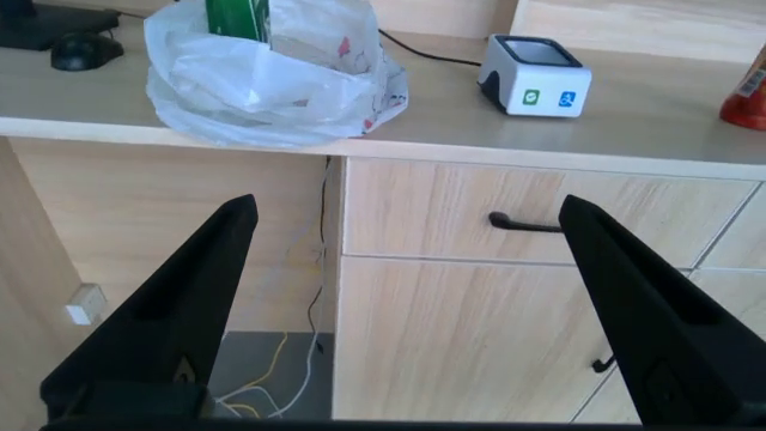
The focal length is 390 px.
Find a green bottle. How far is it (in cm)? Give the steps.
Pixel: (228, 24)
Edges: (208, 22), (269, 22)
Size in pixels = 269 - 208 = 61 px
Real size: about 5.8 cm
Depth = focal length * real size / size in pixels = 390 * 5.8 / 61 = 37.1 cm
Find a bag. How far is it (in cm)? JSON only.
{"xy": [309, 93], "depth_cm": 25.0}
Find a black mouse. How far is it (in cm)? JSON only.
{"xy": [84, 52], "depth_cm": 45.2}
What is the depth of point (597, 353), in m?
0.60
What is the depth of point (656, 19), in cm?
78.5
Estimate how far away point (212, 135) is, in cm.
32.1
